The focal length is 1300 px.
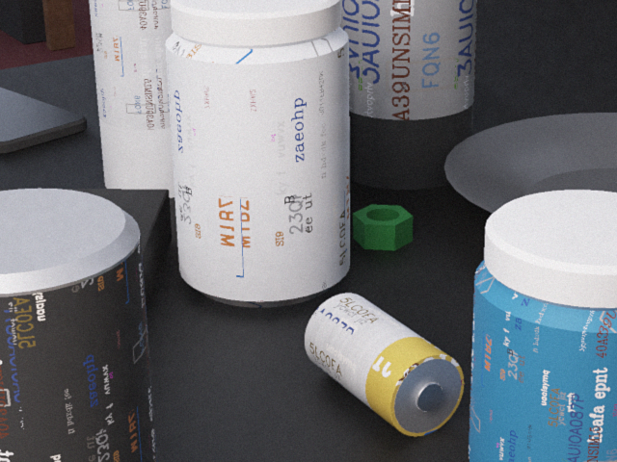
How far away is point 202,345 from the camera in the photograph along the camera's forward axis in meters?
0.550

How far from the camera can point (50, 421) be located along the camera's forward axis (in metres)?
0.372

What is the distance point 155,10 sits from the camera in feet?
2.185

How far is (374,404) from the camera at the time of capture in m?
0.479

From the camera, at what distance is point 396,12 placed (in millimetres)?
674

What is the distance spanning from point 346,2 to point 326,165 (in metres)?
0.158

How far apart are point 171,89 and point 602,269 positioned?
23.7 centimetres

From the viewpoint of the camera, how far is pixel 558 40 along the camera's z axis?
0.991 meters

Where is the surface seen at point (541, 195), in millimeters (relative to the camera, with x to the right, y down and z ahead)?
(79, -12, 445)

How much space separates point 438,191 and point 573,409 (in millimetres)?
312

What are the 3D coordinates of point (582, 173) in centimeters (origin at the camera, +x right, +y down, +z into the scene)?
(15.0, -3.1, 71.8)

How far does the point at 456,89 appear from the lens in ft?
2.295

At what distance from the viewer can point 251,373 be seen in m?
0.526

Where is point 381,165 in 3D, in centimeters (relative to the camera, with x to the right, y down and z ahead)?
(4.0, -3.6, 70.9)

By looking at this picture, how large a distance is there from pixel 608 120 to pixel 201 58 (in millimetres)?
302

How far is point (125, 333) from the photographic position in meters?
0.382
